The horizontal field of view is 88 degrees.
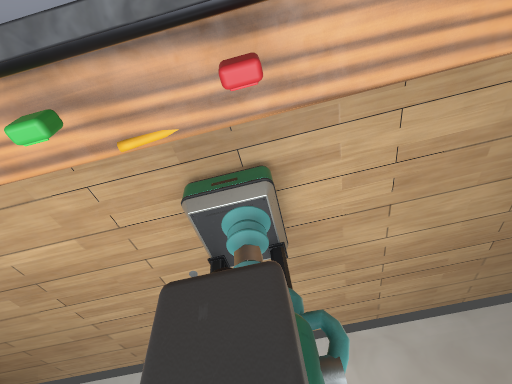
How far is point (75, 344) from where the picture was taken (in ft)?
8.29

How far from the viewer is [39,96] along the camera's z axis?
1.330 ft

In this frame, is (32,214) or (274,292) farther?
(32,214)

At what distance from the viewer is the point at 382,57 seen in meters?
0.41

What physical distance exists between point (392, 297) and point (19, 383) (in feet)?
13.56

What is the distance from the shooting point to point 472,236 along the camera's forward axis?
6.578 feet

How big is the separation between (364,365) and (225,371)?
326.8cm

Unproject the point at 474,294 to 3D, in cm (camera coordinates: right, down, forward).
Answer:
(212.6, 99.7, 257.7)

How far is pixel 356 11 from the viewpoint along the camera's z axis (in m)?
0.37

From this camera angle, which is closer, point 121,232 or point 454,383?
point 121,232

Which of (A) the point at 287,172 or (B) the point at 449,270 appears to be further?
(B) the point at 449,270

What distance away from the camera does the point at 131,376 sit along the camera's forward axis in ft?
10.02

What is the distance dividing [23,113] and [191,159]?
977 millimetres

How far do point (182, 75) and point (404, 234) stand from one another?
6.529 feet

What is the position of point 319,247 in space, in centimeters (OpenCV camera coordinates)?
(46.4, 40.5, 193.3)

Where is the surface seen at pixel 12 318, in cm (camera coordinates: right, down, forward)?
(-199.3, 103.5, 216.8)

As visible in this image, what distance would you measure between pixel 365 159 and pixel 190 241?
3.970 feet

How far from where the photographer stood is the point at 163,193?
4.971ft

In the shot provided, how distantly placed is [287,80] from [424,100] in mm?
1203

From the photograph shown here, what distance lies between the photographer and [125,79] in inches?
15.77

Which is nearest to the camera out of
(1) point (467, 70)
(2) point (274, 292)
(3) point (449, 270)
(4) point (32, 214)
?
(2) point (274, 292)

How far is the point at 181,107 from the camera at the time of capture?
43.4cm

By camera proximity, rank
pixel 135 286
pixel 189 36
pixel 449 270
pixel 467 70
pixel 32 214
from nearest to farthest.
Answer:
pixel 189 36
pixel 467 70
pixel 32 214
pixel 135 286
pixel 449 270
